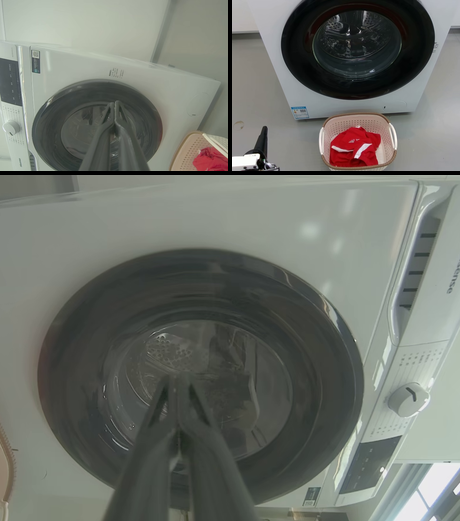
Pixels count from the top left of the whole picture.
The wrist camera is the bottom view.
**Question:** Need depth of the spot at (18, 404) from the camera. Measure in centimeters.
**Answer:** About 48.4 centimeters.

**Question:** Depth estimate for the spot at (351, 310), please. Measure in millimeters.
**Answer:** Maybe 414 millimeters.

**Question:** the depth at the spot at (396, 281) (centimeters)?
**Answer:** About 40.0 centimeters.

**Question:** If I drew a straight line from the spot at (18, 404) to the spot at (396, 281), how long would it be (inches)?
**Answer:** About 25.1 inches apart.

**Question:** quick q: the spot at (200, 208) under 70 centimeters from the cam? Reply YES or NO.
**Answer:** YES.

